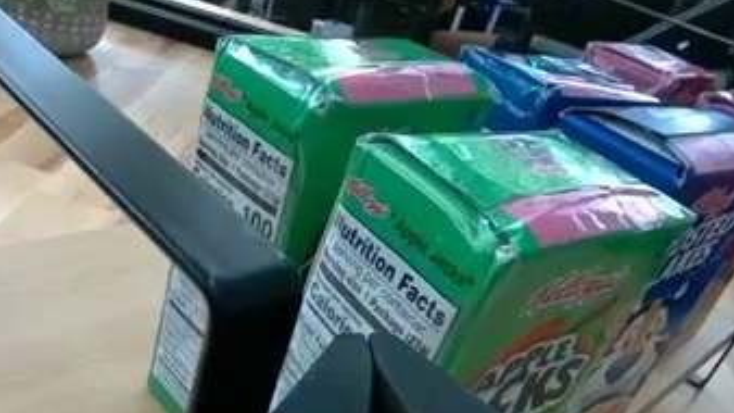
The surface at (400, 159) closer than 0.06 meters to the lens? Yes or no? No
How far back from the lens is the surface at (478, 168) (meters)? About 0.140 meters from the camera.
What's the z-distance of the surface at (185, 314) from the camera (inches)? That's 7.9 inches.
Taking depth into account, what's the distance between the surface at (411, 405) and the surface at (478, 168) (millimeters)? ~69 millimeters
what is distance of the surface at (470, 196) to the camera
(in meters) About 0.130 meters.
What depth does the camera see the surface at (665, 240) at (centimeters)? Roughly 15.8 centimeters from the viewpoint.
